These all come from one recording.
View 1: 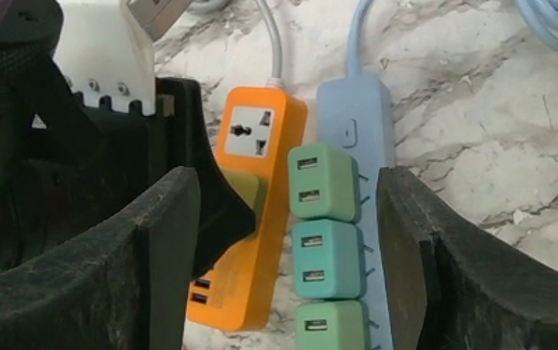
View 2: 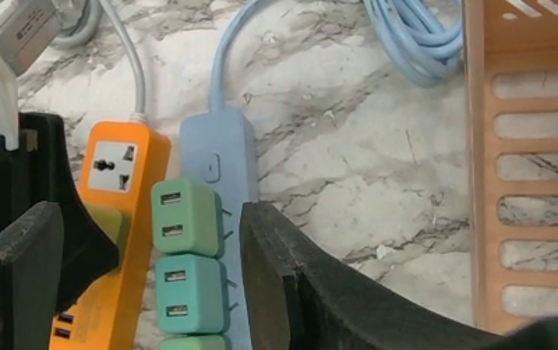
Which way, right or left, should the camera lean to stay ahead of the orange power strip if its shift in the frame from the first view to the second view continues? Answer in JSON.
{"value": "left"}
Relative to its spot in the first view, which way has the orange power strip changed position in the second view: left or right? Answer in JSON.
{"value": "left"}
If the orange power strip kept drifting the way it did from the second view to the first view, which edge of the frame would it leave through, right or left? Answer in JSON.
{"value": "right"}
